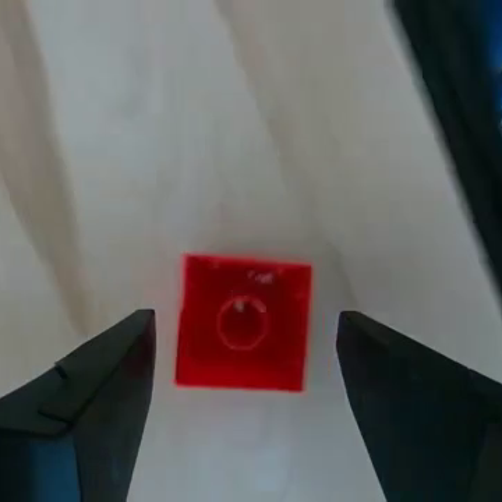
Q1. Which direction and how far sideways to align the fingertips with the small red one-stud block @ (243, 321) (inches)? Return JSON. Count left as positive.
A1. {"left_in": 0.1}

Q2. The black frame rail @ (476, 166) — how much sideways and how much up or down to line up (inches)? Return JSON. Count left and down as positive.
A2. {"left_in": -2.9, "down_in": -1.3}

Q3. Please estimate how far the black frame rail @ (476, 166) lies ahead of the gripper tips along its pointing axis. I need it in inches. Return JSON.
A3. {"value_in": 1.9}

